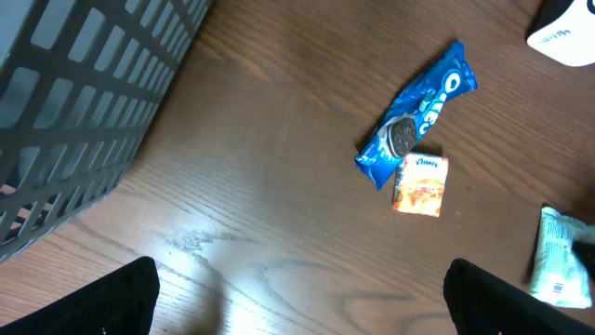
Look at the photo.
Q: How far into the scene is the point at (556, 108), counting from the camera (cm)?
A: 40.4 cm.
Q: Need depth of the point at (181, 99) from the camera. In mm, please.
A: 346 mm.
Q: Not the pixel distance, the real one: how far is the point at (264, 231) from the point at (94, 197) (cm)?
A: 18.2 cm.
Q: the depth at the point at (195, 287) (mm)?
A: 368 mm.
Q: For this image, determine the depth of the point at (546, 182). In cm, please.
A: 41.2 cm.
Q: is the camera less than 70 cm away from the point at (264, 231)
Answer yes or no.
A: Yes.
